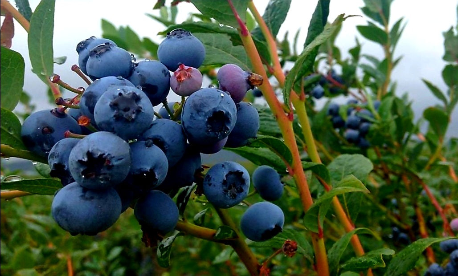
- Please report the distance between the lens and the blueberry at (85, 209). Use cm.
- Estimated at 15.0 centimetres.
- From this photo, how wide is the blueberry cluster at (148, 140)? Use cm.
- About 5.6 centimetres, judging by the image.
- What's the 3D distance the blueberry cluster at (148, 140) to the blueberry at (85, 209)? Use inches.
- About 0.8 inches.
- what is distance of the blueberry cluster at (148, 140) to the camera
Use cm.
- The depth is 15.6 centimetres.
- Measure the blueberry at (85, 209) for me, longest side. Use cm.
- Around 1.6 centimetres, longest side.
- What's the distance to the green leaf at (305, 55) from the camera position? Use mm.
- I'd estimate 185 millimetres.
